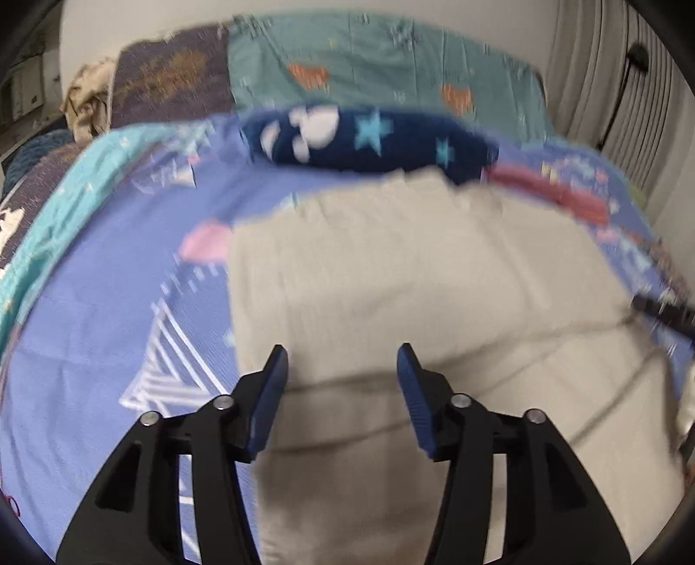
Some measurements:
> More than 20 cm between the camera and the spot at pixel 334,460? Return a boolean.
false
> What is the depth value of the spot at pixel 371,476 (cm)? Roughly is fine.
10 cm
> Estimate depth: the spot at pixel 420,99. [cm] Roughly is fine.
80 cm
